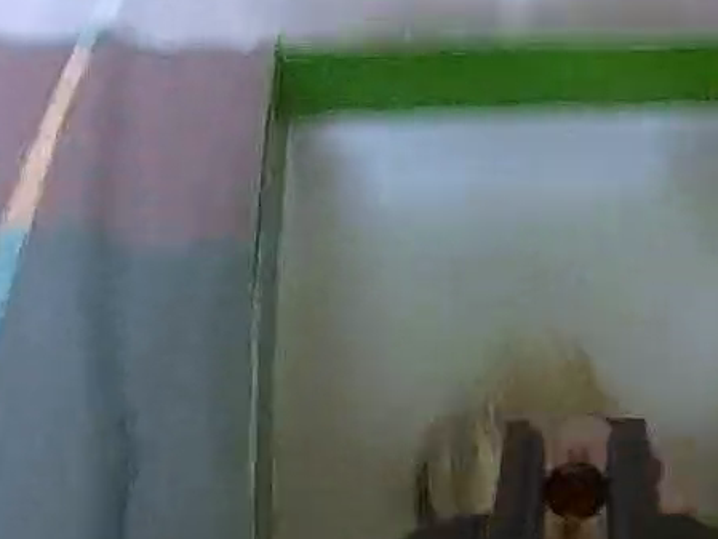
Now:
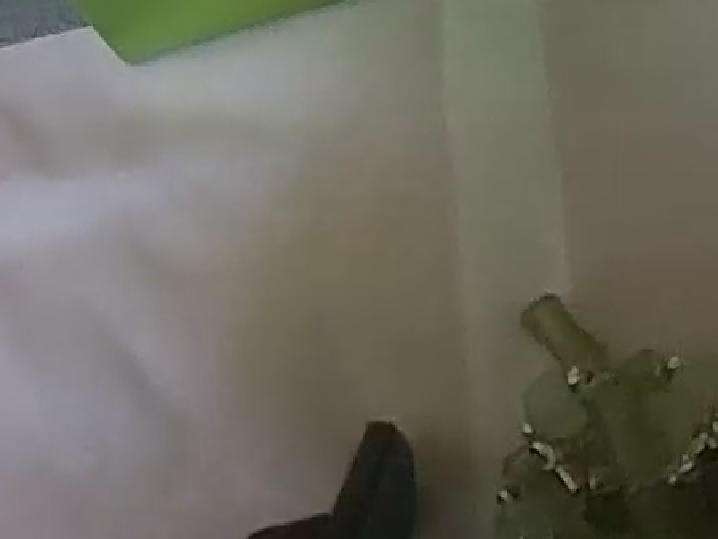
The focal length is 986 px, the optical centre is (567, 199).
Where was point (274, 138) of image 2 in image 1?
out of view
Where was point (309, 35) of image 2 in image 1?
out of view
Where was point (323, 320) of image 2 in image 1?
out of view
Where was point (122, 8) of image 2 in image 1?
out of view
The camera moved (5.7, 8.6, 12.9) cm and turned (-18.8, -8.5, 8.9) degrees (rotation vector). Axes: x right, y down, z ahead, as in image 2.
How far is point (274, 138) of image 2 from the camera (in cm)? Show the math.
In image 1: out of view, so can't triangulate
Depth ~ 14.9 cm
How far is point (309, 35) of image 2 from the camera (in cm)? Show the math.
In image 1: out of view, so can't triangulate
Depth ~ 15.7 cm
